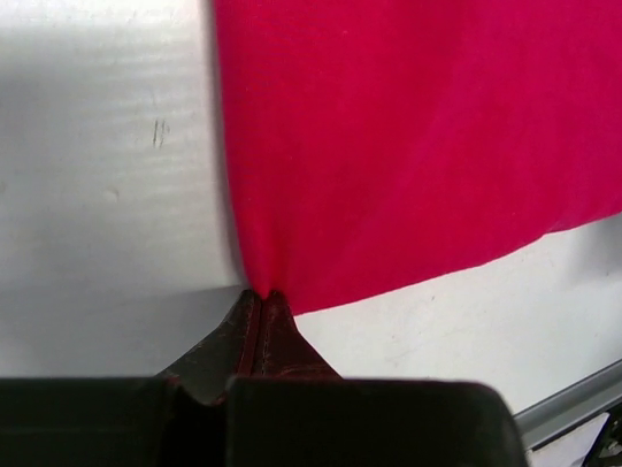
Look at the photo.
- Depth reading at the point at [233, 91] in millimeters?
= 116
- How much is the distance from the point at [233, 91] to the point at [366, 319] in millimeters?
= 108
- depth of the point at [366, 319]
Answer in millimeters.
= 185
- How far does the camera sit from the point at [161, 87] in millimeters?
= 111
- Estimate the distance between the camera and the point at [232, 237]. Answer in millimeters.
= 138
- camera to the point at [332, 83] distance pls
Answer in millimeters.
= 128
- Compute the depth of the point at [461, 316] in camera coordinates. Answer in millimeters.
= 219
